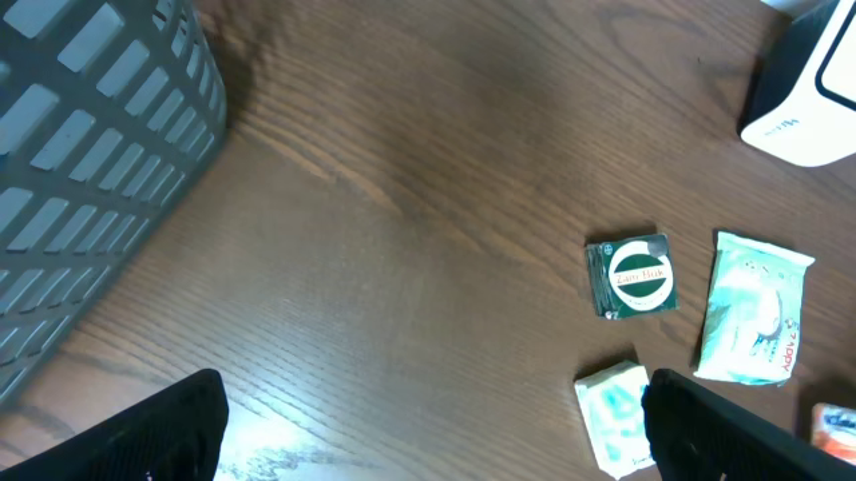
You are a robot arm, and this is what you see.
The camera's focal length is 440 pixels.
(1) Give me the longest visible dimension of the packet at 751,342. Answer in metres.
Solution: I make the packet at 751,342 about 0.125 metres.
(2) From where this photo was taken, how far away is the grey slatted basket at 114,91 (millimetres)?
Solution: Looks like 173 millimetres.
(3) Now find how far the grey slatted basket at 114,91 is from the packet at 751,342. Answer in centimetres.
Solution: Around 45.2 centimetres.
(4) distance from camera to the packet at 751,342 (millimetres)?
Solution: Looks like 353 millimetres.
